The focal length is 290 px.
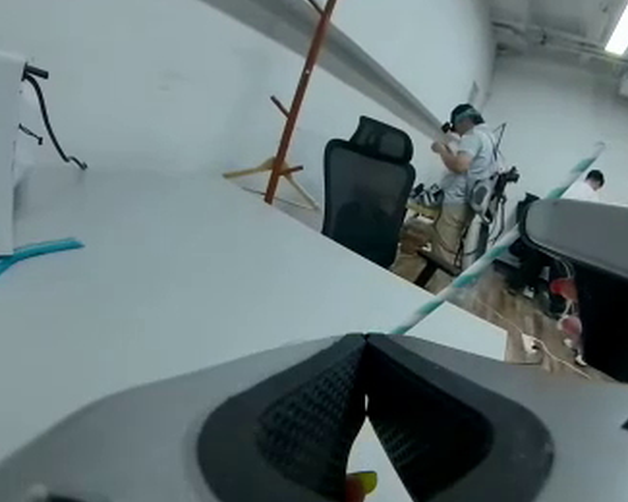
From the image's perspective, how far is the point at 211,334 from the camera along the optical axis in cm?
35.3

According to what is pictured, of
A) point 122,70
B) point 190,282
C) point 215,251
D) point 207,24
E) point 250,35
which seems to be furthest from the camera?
point 250,35

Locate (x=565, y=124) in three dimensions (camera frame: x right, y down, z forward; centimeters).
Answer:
(314.4, -149.4, 263.2)

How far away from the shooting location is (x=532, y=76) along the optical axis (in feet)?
9.025

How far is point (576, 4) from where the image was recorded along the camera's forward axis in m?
1.513

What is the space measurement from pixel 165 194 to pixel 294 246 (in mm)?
359

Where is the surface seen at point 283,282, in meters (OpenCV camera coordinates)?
(-0.053, 0.055, 0.512)

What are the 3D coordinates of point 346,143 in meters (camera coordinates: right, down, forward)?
(0.136, -0.463, 1.202)

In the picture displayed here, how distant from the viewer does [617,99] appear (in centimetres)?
212.4

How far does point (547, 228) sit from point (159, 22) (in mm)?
1067

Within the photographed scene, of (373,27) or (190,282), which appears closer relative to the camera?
(190,282)

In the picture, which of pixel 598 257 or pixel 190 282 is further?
pixel 190 282

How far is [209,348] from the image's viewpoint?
1.095 ft

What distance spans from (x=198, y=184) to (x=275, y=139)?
545 millimetres

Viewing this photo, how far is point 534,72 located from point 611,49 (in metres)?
1.362

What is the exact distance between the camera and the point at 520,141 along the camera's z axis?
9.978 feet

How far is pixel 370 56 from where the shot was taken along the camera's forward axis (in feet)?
4.181

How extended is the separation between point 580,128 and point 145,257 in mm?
4355

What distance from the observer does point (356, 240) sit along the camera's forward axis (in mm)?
1327

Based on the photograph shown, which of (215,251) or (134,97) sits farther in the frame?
(134,97)

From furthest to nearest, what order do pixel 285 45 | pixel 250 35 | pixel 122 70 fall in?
pixel 285 45 > pixel 250 35 > pixel 122 70

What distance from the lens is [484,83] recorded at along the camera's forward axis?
2994 mm

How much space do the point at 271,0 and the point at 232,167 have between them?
27.23 inches
